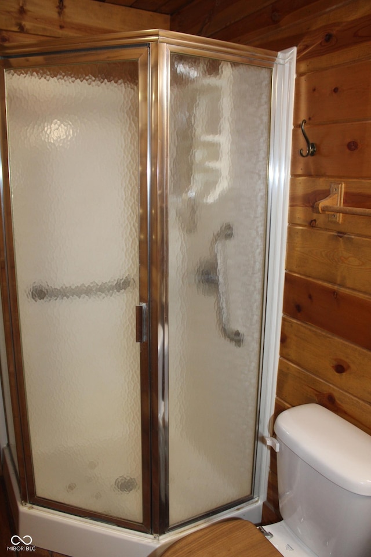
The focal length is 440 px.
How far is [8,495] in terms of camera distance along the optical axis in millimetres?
1868

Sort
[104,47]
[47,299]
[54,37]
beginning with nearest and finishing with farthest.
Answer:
[104,47] → [47,299] → [54,37]

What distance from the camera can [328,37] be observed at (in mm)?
1294

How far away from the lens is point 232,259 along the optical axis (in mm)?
1513

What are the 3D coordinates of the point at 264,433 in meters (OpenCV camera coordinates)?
(0.31, 0.61, 1.72)

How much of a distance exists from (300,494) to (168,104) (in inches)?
47.6

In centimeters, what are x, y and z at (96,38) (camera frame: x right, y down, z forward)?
(-25, -69, 125)

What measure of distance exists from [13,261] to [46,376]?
429 millimetres

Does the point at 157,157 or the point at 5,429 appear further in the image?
the point at 5,429

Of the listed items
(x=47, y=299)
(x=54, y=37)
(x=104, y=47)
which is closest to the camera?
(x=104, y=47)

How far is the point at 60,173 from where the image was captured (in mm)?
1410

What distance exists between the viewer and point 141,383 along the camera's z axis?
1.46 metres

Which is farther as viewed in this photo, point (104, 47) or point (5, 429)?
point (5, 429)

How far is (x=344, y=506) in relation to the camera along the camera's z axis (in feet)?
3.79

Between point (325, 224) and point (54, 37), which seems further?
point (54, 37)

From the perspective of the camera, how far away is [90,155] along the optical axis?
54.4 inches

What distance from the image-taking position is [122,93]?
1.31 meters

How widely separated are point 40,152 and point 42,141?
33 millimetres

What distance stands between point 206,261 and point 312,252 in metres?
0.35

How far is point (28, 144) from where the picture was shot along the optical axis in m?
1.40

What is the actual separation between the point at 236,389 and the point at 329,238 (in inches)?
25.6

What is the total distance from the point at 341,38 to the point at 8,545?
2.09 m

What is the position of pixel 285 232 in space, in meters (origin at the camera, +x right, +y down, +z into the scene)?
(0.35, -0.16, 1.55)
